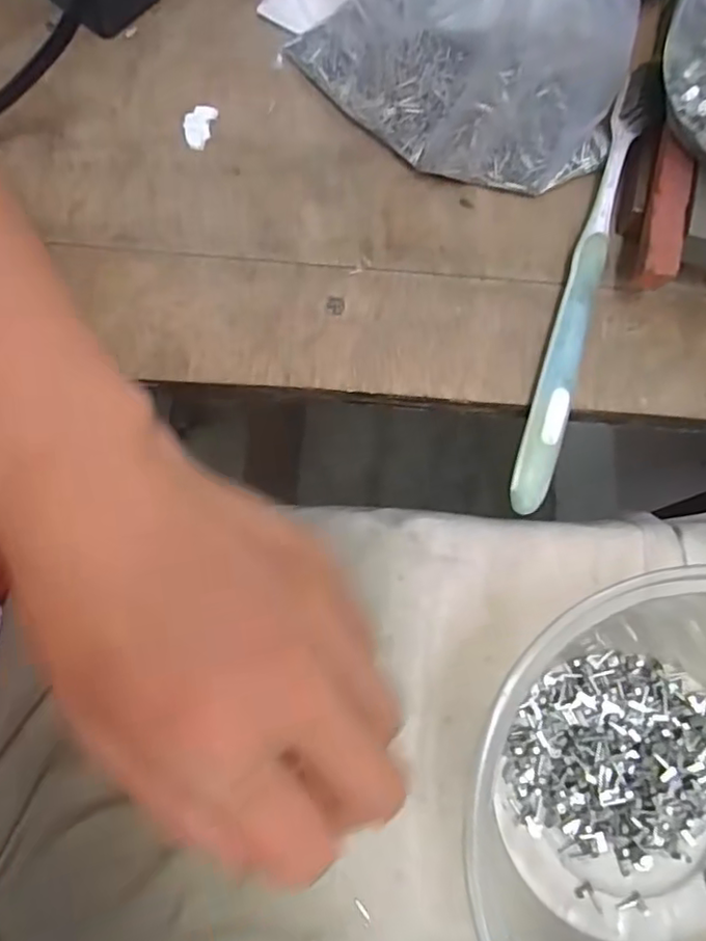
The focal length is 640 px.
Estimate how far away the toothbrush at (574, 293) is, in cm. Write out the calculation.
Edge pixels: (644, 67), (520, 516)
True span across the line of sight ≈ 17.4 cm
Span in pixels = √((644 - 520)² + (516 - 67)²) = 466 px
Depth = focal length × true span / span in pixels = 640 × 17.4 / 466 = 23.9 cm
